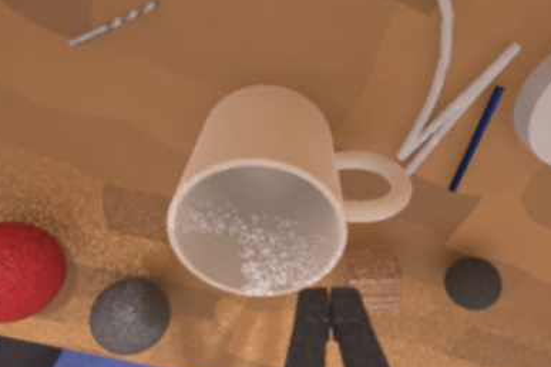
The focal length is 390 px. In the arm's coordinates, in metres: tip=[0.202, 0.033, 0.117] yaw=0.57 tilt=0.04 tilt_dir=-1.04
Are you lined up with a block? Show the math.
Block: pixel (375, 275)
Spot straight below the gripper: (314, 143)
Error right in the image ≈ 0.040 m
Error up in the image ≈ -0.085 m
Image right, in the arm's axes = (cos(yaw), sin(yaw)) = (cos(0.57), sin(0.57)) = (0.842, 0.540)
Image up, in the arm's axes = (-sin(yaw), cos(yaw)) = (-0.540, 0.842)
Move = error right · image right + error up · image up = 0.040 · (0.842, 0.540) + (-0.085) · (-0.540, 0.842) = (0.080, -0.050) m
Goal = tip + move = (0.202, 0.033) + (0.080, -0.050) = (0.282, -0.017) m
Distance to move = √(0.080² + (-0.050)²) = 0.094 m
Lined up (within 0.02 m)? 0.094 ≥ 0.02, so no
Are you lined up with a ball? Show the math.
Ball: pixel (473, 283)
Spot straight below the gripper: (314, 143)
Error right in the image ≈ 0.109 m
Error up in the image ≈ -0.096 m
Image right, in the arm's axes = (cos(yaw), sin(yaw)) = (cos(0.57), sin(0.57)) = (0.842, 0.540)
Image up, in the arm's axes = (-sin(yaw), cos(yaw)) = (-0.540, 0.842)
Move = error right · image right + error up · image up = 0.109 · (0.842, 0.540) + (-0.096) · (-0.540, 0.842) = (0.144, -0.022) m
Goal = tip + move = (0.202, 0.033) + (0.144, -0.022) = (0.346, 0.011) m
Distance to move = √(0.144² + (-0.022)²) = 0.146 m
Lined up (within 0.02 m)? 0.146 ≥ 0.02, so no
